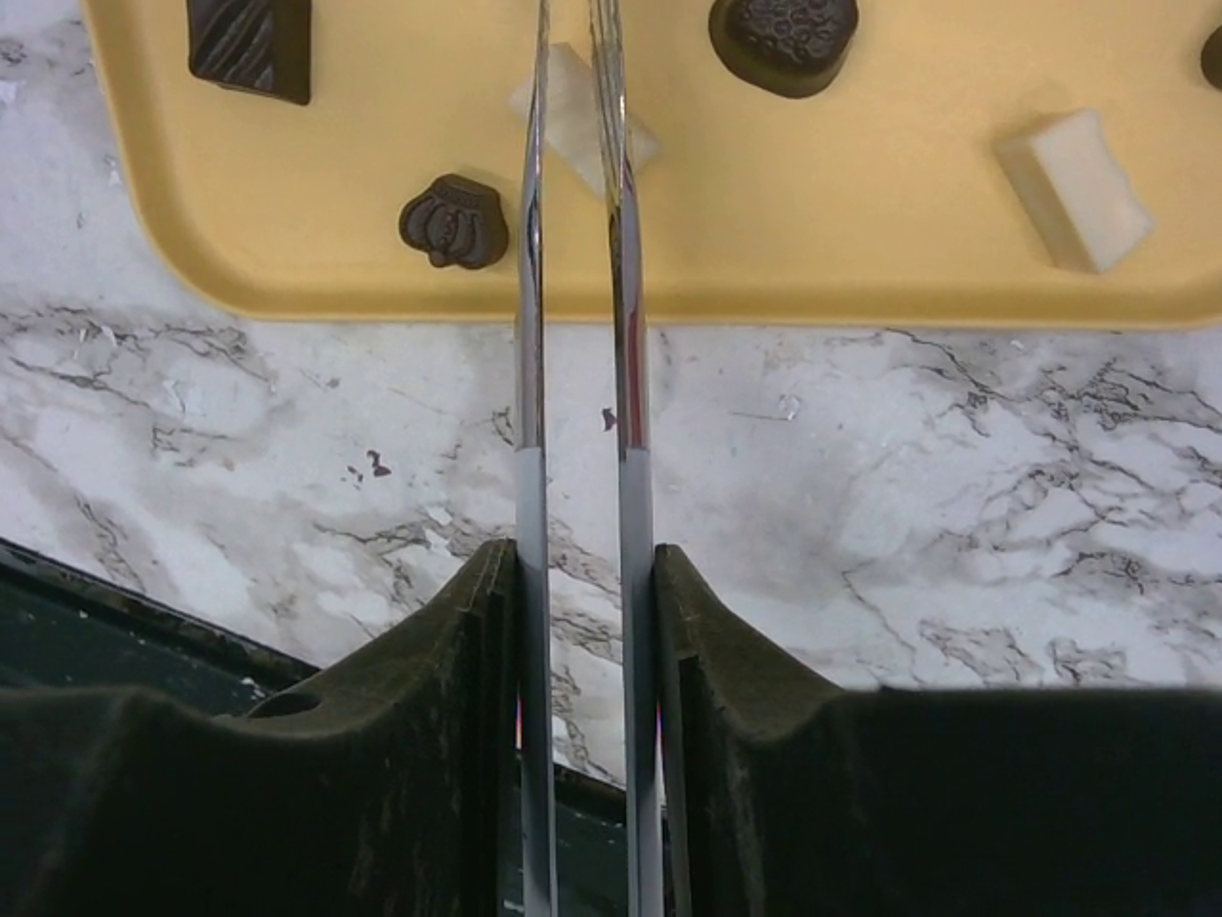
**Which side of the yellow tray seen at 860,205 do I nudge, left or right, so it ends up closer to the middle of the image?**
Right.

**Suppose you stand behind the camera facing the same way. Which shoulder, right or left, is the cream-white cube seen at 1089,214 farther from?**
Left.

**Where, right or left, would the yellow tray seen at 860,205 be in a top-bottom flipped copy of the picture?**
Right.

